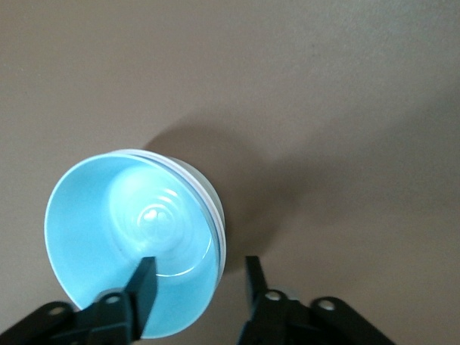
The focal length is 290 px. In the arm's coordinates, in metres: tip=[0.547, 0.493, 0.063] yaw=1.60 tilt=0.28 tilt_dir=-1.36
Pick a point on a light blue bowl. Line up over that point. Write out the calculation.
Light blue bowl: pixel (124, 206)
Spot straight below the gripper: (224, 234)
Offset right in the image ≈ -0.071 m
Offset up in the image ≈ 0.020 m
Image right, in the arm's axes = (cos(yaw), sin(yaw)) = (cos(1.60), sin(1.60)) = (-0.029, 1.000)
Image up, in the arm's axes = (-sin(yaw), cos(yaw)) = (-1.000, -0.029)
Move = offset right × image right + offset up × image up = -0.071 × (-0.029, 1.000) + 0.020 × (-1.000, -0.029) = (-0.018, -0.072) m
Target = tip + move = (0.547, 0.493) + (-0.018, -0.072) = (0.529, 0.421) m
Distance to move = √((-0.018)² + (-0.072)²) = 0.074 m
Lined up before moving (within 0.02 m)? 0.074 ≥ 0.02, so no
